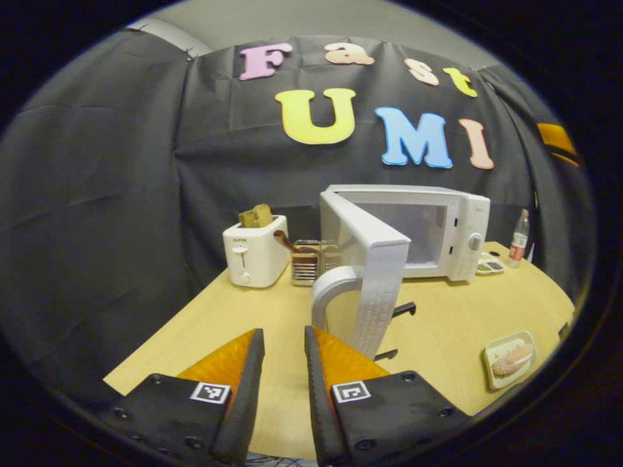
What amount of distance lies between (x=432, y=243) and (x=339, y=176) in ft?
1.581

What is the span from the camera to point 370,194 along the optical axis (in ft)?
1.483

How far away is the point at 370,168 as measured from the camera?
0.819m

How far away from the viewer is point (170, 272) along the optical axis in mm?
724

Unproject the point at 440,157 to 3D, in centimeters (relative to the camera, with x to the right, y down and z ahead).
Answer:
(62.3, -39.9, 77.7)

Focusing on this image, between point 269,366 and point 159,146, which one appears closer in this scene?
point 269,366

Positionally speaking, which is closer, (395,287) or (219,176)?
(395,287)

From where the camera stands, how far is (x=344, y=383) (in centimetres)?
6.5

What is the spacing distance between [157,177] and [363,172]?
2.849 feet

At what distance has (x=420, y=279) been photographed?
536 millimetres

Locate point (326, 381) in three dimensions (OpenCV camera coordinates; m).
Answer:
(0.010, 0.077, 0.072)

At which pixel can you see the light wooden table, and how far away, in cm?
(232, 318), 40.1 cm

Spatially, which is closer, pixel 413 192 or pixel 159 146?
pixel 413 192

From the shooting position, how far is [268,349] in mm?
314

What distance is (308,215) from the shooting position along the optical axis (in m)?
0.859

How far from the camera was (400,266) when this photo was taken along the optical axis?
130mm

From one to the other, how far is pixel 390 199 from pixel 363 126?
0.541 m

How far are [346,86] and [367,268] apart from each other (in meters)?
0.991
